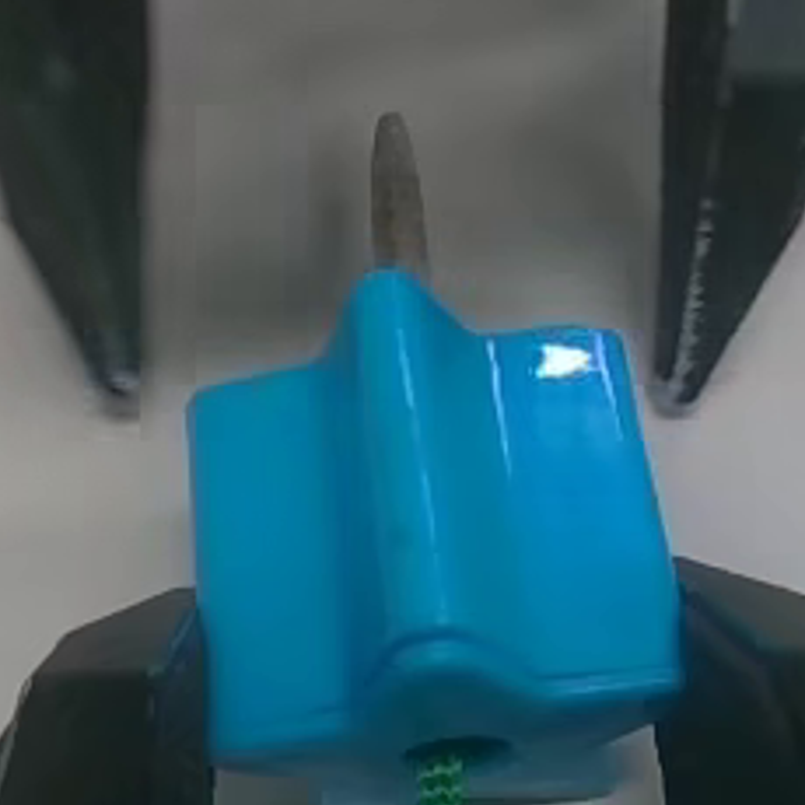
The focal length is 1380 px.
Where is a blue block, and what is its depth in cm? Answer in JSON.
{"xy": [421, 533], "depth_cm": 8.1}
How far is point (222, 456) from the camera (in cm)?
9.5
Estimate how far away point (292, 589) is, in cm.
8.9
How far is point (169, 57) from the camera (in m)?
0.136
